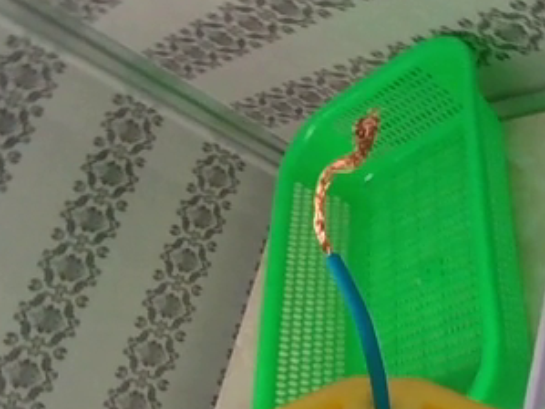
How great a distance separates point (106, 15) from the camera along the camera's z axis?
829mm

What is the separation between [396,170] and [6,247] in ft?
1.41

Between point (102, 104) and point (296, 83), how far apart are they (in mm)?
239

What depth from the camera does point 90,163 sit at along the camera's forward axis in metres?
0.89

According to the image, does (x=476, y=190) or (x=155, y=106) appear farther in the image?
(x=155, y=106)

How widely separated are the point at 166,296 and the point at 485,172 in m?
0.51

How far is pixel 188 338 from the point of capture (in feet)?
3.10

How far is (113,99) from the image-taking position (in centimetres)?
90.8

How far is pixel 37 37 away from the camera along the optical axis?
85.5 centimetres

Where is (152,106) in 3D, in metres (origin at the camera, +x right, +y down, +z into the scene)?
(-0.150, -0.125, 0.936)

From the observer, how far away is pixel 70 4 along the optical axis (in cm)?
83.3

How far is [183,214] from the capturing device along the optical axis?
951mm

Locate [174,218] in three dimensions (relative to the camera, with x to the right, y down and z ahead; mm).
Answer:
(-121, 16, 944)

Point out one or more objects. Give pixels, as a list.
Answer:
- copper-tipped blue strand [365,338]

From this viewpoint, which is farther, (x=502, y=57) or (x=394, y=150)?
(x=394, y=150)

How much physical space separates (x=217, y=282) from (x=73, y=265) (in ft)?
0.62

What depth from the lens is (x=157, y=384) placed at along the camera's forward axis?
916mm

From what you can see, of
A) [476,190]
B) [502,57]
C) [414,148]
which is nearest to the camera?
[476,190]
